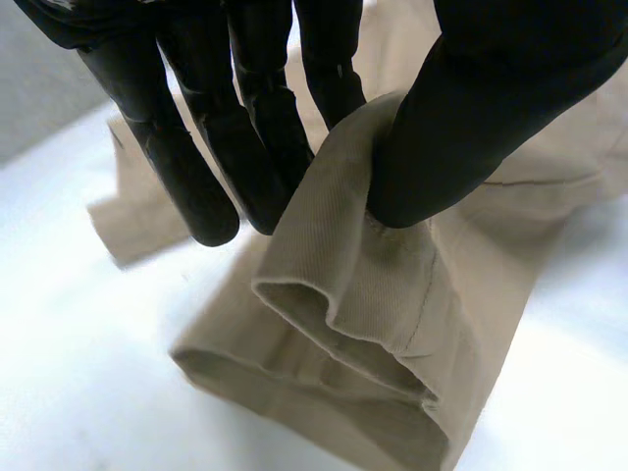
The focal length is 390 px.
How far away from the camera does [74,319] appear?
0.29 meters

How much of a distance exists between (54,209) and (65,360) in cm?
23.8

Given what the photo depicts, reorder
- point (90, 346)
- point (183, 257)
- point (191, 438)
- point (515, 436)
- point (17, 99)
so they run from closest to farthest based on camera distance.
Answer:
point (515, 436) < point (191, 438) < point (90, 346) < point (183, 257) < point (17, 99)

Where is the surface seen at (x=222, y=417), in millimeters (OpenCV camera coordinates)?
(-51, 98, 211)

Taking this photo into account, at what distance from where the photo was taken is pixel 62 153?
551 mm

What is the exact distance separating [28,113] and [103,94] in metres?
0.12

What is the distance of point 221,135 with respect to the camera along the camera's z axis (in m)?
0.12

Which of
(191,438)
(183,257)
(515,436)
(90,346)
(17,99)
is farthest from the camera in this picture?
(17,99)

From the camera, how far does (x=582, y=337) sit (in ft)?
0.66

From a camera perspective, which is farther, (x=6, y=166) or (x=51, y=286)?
(x=6, y=166)

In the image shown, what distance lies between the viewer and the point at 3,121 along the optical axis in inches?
22.67

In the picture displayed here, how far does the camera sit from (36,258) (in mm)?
364

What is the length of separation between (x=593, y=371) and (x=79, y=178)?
531 mm

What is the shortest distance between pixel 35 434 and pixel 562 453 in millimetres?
286

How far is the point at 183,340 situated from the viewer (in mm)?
243

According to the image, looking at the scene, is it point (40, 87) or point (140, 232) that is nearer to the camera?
point (140, 232)

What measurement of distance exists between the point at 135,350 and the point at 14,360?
10.4 cm

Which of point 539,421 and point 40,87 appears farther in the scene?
point 40,87

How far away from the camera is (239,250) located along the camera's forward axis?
0.927ft

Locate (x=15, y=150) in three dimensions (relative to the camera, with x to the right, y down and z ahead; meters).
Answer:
(-0.469, -0.138, 0.597)

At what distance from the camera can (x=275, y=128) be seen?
135 mm

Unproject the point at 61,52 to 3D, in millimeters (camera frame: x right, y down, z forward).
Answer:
(-395, -291, 595)

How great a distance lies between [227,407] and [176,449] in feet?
0.11
